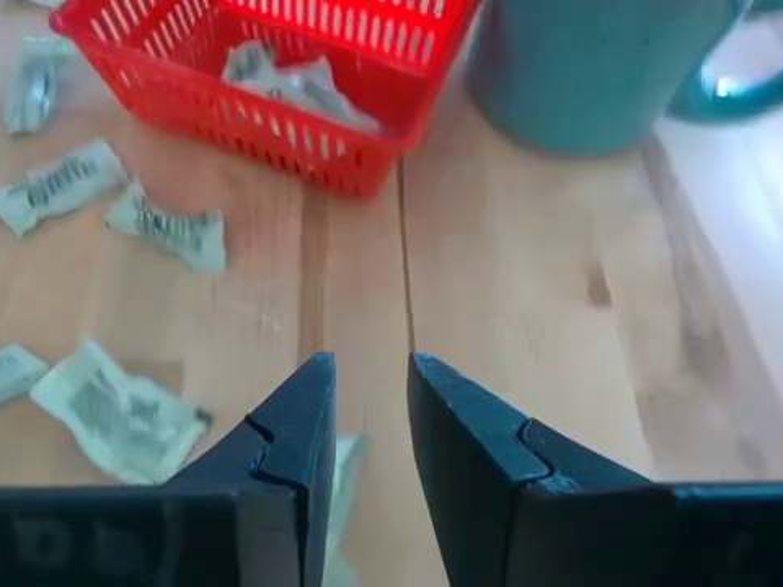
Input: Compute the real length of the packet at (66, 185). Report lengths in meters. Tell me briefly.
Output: Measured end to end, the packet at (66, 185) is approximately 0.054 meters.
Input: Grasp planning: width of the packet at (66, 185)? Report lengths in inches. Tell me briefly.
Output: The span of the packet at (66, 185) from edge to edge is 0.9 inches.
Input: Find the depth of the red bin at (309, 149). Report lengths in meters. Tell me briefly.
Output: The distance between the lens and the red bin at (309, 149) is 0.212 meters.
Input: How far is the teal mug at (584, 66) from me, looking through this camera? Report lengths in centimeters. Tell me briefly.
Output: The range from the camera to the teal mug at (584, 66) is 20.7 centimeters.
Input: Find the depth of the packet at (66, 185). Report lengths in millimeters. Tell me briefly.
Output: From the viewpoint of this photo, the packet at (66, 185) is 230 millimeters away.
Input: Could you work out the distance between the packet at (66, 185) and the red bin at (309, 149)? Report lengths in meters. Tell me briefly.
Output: The estimated distance from the red bin at (309, 149) to the packet at (66, 185) is 0.108 meters.
